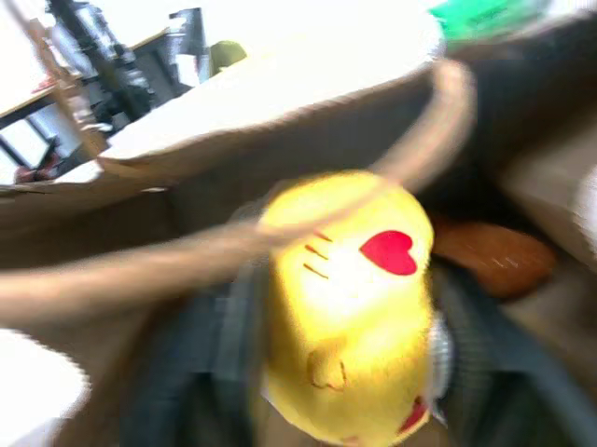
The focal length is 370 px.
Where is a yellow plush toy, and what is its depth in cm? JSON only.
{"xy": [351, 311], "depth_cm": 7.5}
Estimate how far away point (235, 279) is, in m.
0.08
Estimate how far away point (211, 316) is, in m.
0.07
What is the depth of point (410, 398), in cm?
7.6
